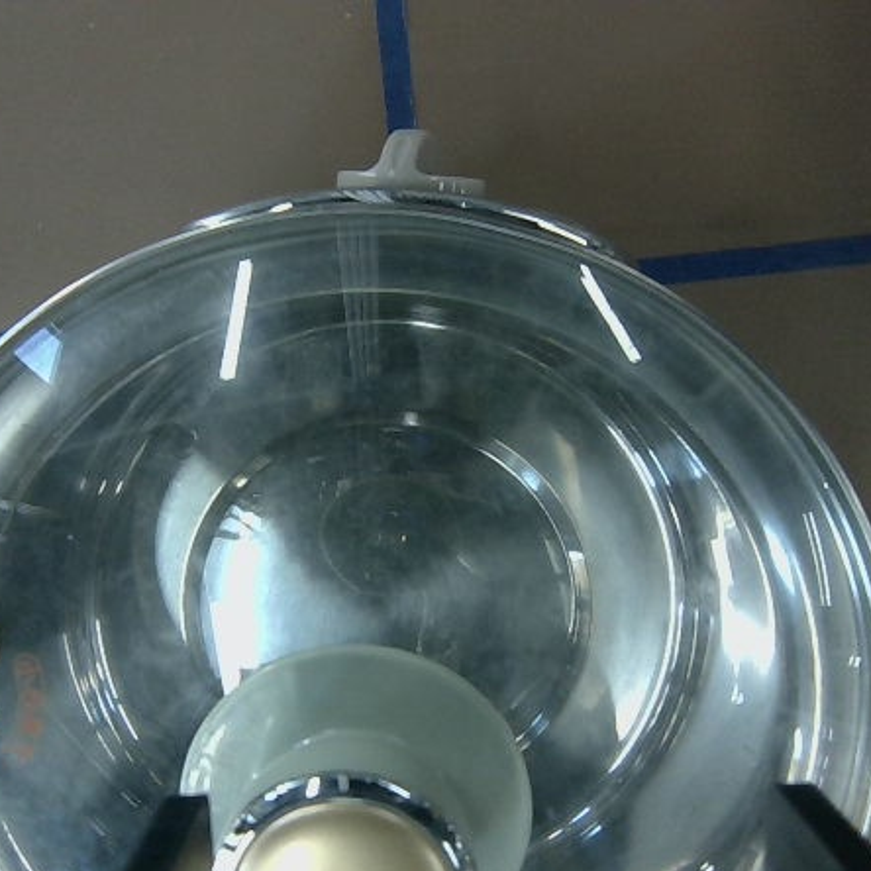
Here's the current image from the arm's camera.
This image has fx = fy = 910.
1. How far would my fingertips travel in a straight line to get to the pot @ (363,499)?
10.9 centimetres.
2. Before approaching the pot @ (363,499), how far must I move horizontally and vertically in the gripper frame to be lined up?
Left 2.7 centimetres, up 4.2 centimetres.
